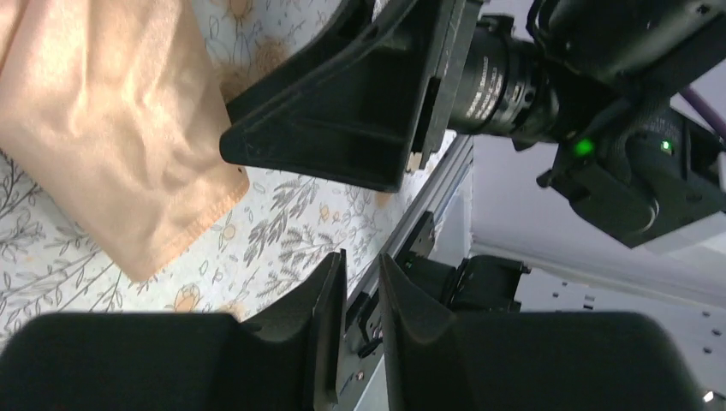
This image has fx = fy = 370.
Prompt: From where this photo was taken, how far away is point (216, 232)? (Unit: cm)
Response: Maybe 22.0 cm.

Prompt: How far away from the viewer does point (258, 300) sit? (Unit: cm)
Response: Roughly 26.5 cm from the viewpoint.

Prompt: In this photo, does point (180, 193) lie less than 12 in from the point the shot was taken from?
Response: Yes.

